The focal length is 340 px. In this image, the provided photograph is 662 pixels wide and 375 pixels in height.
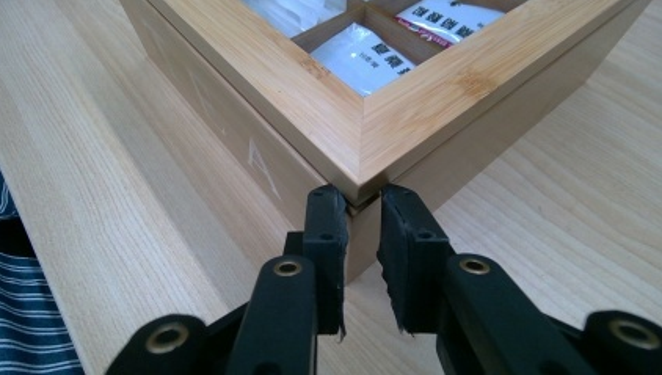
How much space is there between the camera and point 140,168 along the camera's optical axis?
0.202 meters

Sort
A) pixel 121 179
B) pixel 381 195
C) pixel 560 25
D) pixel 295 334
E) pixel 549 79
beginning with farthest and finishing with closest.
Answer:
pixel 121 179 → pixel 549 79 → pixel 560 25 → pixel 381 195 → pixel 295 334

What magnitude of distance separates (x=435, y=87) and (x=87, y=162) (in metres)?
0.206

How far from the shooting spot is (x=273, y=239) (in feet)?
0.585

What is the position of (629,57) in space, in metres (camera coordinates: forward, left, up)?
(0.256, -0.225, 0.098)

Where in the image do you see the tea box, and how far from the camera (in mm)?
(438, 93), 99 mm

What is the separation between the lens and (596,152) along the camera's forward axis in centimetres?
20.8

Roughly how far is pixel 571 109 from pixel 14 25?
0.429m

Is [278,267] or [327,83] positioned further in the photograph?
[327,83]

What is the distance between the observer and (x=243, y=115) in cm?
13.1

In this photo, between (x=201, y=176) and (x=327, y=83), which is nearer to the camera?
(x=327, y=83)

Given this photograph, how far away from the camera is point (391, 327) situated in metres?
0.156

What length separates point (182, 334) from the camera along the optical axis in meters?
0.055

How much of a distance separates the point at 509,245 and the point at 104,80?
0.285 metres

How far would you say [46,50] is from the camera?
260 millimetres

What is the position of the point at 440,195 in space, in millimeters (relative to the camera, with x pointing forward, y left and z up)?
(168, -54, -4)

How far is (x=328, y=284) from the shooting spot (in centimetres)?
7.2
